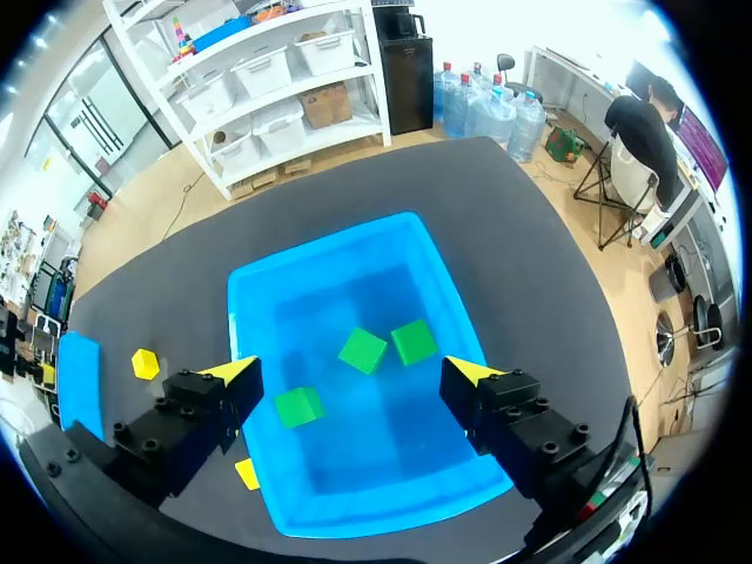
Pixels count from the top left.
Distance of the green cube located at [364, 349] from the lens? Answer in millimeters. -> around 190 millimetres
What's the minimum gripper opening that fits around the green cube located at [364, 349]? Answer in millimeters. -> around 30 millimetres
